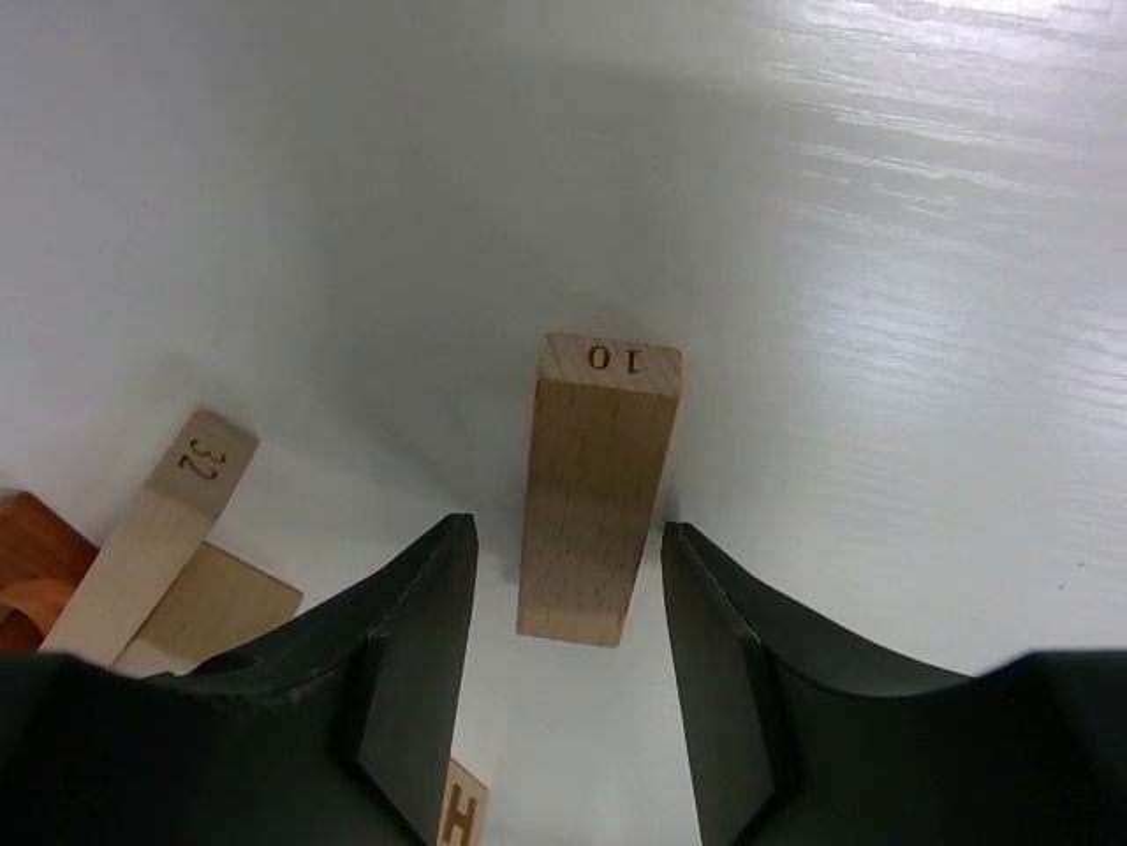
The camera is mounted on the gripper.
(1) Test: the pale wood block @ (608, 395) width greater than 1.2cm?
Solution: yes
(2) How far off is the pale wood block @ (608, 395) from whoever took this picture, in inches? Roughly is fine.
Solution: 5in
